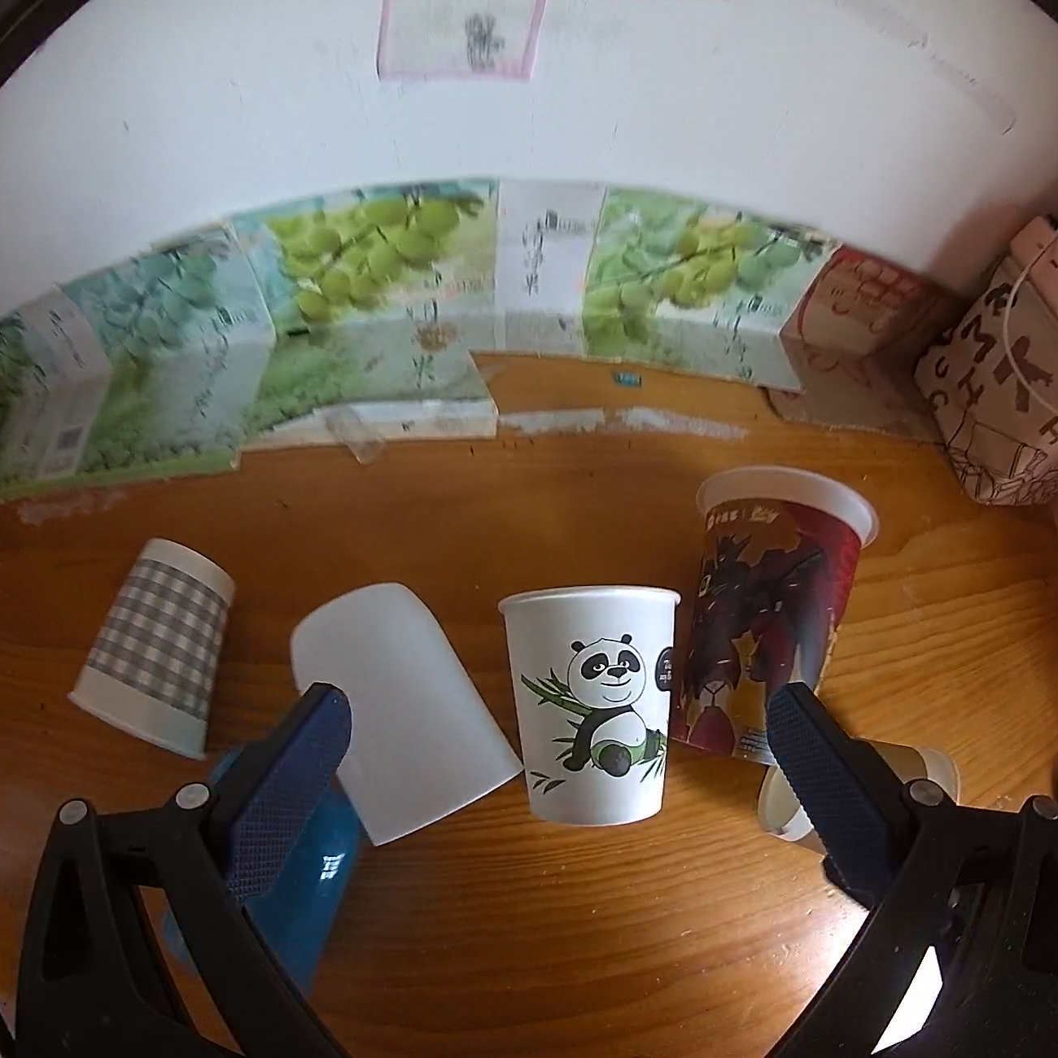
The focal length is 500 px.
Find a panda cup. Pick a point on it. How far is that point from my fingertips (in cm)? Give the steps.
Where the fingertips would meet: at (553, 674), depth ≈ 13.1 cm
Panda cup: at (594, 703), depth ≈ 16.2 cm
Forward = object depth - fingertip depth = 16.2 - 13.1 = 3.1 cm
Right of the fingertips ≈ 1.4 cm
Down from the fingertips ≈ 1.9 cm
Straight-line distance = √(forward² + right² + down²) = √(3.1² + 1.4² + 1.9²) = 3.9 cm
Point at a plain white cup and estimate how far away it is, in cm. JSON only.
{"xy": [398, 708], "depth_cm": 16.2}
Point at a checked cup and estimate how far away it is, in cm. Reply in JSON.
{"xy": [159, 656], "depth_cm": 15.1}
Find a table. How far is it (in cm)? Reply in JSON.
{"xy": [553, 936], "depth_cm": 17.6}
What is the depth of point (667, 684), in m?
0.178
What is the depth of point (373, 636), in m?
0.172
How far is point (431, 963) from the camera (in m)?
0.163
